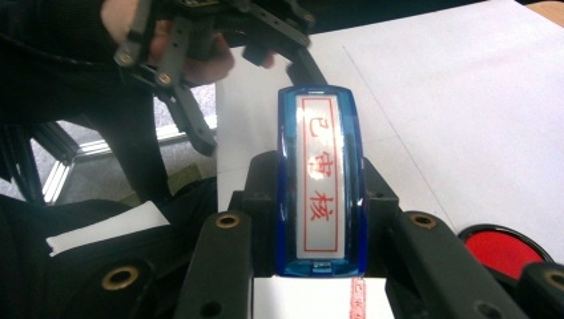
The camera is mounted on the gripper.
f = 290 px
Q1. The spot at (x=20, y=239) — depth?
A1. 0.253 metres

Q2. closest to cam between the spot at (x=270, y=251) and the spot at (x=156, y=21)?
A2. the spot at (x=270, y=251)

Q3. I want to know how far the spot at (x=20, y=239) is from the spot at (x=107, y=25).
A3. 0.201 metres

